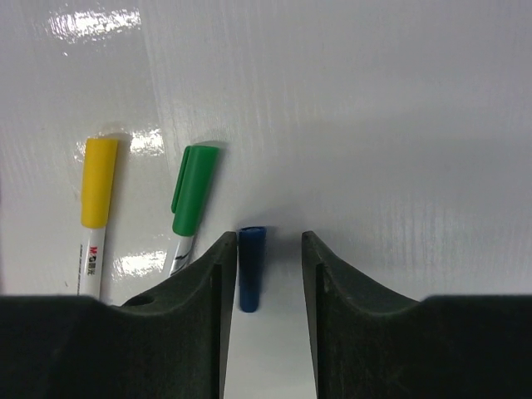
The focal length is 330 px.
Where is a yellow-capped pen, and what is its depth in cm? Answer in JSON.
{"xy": [100, 150], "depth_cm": 13.5}
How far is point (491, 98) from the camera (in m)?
0.127
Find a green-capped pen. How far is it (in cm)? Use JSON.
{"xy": [198, 164], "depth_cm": 13.3}
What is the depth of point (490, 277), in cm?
14.9
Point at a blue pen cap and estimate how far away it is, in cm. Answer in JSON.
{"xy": [252, 237], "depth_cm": 14.4}
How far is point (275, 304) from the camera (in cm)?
16.1
